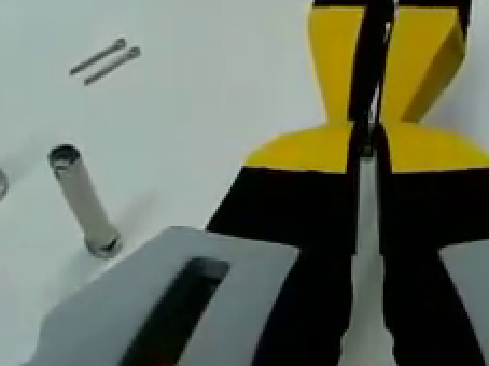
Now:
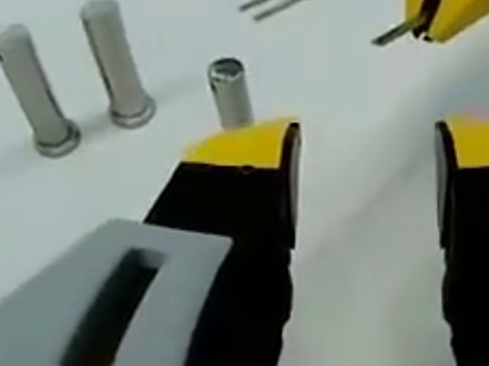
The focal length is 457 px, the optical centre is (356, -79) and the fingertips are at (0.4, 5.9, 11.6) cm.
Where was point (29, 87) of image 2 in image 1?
out of view
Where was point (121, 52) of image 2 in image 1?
out of view
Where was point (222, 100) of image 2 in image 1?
[68, 186]
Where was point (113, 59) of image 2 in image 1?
out of view
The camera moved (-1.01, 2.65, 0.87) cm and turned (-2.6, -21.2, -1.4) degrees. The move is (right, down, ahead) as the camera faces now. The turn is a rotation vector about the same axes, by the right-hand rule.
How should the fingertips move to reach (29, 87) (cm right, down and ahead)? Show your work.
Same point in image 1: out of view, so can't triangulate
Depth ≈ 15.3 cm
Right of the camera ≈ -14.5 cm
Down from the camera ≈ 7.3 cm
From the fingertips = (right, down, depth) - fingertips = (-14.5, 7.3, 15.3) - (0.4, 5.9, 11.6) = (-14.9, 1.4, 3.7) cm
Is that point where the fingertips would close? no
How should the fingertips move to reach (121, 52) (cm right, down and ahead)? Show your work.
Same point in image 1: out of view, so can't triangulate
Depth ≈ 18.3 cm
Right of the camera ≈ -10.8 cm
Down from the camera ≈ 6.0 cm
From the fingertips = (right, down, depth) - fingertips = (-10.8, 6.0, 18.3) - (0.4, 5.9, 11.6) = (-11.2, 0.1, 6.7) cm
Is that point where the fingertips would close? no
